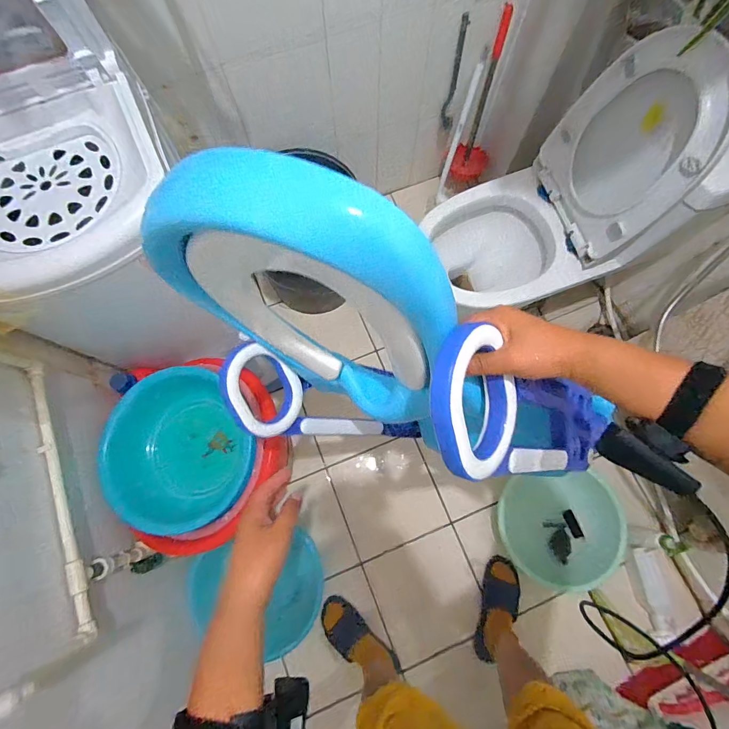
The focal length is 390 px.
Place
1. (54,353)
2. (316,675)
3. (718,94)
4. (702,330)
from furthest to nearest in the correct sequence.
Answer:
(316,675) → (54,353) → (702,330) → (718,94)

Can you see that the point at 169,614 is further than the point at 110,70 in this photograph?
Yes

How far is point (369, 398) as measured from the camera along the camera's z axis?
53.5 centimetres

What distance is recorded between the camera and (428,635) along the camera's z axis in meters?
1.159

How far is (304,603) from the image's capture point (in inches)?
45.01

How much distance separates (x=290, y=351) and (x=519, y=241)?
0.890 meters

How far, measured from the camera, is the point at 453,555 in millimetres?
1208

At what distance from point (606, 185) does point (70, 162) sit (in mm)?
1133

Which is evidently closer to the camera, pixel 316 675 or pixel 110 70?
pixel 110 70

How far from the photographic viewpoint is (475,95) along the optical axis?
1.217 m

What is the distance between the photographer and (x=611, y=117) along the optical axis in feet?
2.807

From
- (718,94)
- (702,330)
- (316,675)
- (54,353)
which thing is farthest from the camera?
(316,675)

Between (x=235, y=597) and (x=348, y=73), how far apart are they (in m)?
1.208

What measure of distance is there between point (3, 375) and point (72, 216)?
33.0 cm

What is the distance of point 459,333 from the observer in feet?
1.068

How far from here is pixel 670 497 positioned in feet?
3.745

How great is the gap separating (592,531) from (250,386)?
3.673ft

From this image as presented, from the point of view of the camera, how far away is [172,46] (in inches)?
32.18

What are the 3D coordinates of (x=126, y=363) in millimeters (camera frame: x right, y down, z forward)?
(-638, -2, 1042)

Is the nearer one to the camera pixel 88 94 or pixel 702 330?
pixel 88 94

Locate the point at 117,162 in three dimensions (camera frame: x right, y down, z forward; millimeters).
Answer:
(-464, -380, 730)

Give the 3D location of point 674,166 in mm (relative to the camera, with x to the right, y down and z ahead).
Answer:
(608, -388, 761)

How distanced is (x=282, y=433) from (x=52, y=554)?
0.498m
